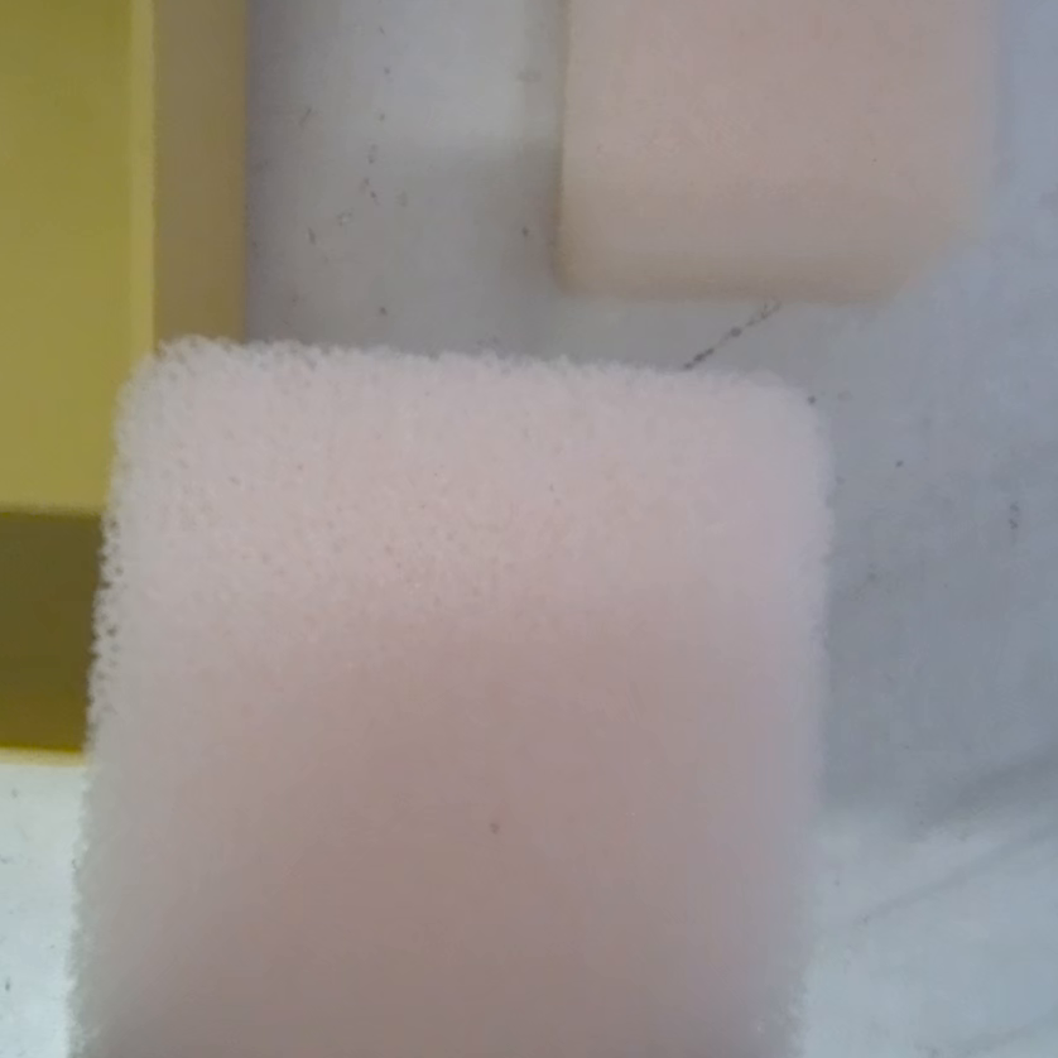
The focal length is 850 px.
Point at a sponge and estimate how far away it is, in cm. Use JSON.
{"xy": [782, 54], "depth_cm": 16.7}
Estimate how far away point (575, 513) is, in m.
0.08
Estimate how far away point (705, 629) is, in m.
0.08
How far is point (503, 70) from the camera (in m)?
0.17
